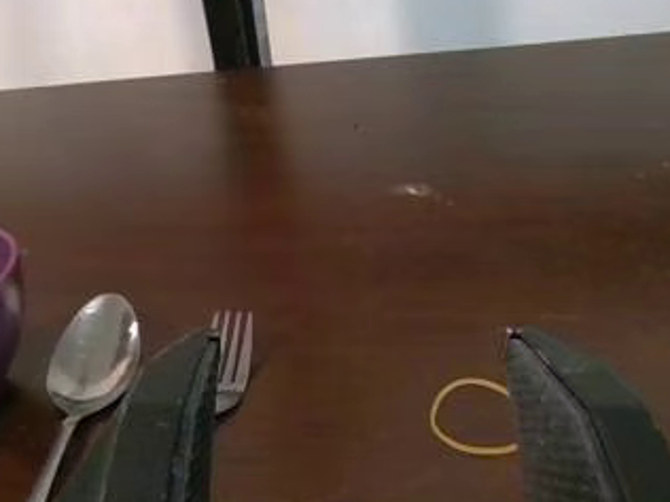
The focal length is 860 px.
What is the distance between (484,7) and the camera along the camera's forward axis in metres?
0.803

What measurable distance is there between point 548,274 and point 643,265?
0.041 meters

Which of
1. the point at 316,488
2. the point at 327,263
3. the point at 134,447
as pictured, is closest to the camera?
the point at 134,447

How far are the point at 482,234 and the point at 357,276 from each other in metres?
0.069

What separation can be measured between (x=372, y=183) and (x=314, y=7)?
37.2 centimetres

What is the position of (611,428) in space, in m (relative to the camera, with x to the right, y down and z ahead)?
(0.026, 0.017, 0.085)

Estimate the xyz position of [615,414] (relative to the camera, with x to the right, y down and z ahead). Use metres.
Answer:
(0.027, 0.016, 0.087)

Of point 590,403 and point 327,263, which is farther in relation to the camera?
point 327,263

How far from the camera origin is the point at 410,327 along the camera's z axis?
371 mm

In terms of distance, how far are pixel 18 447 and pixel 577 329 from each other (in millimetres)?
227

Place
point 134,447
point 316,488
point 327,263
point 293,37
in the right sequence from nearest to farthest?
point 134,447 → point 316,488 → point 327,263 → point 293,37

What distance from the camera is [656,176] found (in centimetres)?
46.6

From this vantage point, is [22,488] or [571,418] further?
[22,488]

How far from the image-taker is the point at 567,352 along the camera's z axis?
99 millimetres

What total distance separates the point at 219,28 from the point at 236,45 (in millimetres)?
22

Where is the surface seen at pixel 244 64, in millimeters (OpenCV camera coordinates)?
(-84, -173, 795)

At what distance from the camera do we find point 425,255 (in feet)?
1.393

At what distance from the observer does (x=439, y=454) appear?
0.988ft

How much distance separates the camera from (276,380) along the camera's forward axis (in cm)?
34.8

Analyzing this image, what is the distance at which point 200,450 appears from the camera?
85 mm

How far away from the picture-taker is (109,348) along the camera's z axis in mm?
363

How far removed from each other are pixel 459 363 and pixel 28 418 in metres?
0.175
